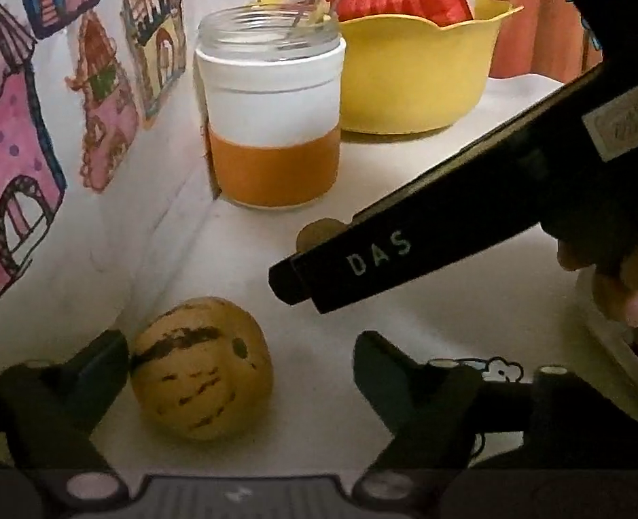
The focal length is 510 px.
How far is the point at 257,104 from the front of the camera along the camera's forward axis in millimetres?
251

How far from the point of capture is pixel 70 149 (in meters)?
0.135

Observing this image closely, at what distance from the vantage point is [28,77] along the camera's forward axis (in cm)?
11.2

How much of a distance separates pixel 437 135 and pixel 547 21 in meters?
0.463

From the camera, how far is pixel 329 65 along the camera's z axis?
0.832ft

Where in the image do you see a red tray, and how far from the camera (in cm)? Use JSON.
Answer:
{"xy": [406, 1], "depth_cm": 31.8}

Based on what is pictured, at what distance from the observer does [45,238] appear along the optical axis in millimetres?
129

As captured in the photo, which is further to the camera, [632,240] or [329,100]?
[329,100]

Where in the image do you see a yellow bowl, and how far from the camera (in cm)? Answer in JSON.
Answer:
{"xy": [413, 73], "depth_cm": 30.9}

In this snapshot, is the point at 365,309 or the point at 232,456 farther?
the point at 365,309

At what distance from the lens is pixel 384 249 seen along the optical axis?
0.135 meters

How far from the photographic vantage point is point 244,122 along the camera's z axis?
258mm

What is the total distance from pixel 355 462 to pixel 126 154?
0.453 feet

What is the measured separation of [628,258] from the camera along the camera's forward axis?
0.402 ft

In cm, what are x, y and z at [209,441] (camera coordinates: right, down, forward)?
(-3.7, 6.6, 17.0)

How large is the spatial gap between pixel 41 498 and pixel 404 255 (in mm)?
105

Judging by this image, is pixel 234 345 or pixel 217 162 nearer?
pixel 234 345

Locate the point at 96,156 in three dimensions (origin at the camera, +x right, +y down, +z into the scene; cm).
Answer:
(-7.1, -3.3, 14.8)

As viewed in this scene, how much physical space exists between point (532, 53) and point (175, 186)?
26.36 inches
